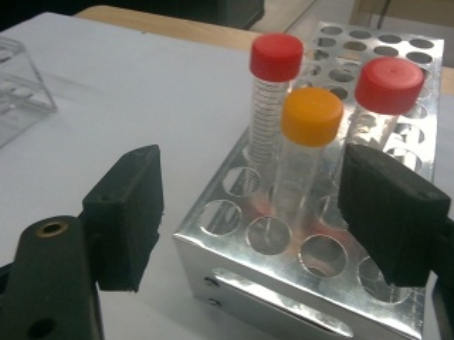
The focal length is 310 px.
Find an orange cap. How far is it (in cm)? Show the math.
Position in the image: (312, 112)
Opposite edges: (282, 111), (340, 122)
Span in the image = √((340 − 282)² + (122 − 111)²) = 59 px
True span ≈ 1.9 cm
Distance from the camera = focal length × true span / span in the image = 310 × 1.9 / 59 = 10.0 cm
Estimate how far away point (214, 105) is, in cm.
31.8
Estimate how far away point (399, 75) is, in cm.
10.4
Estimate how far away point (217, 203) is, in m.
0.15
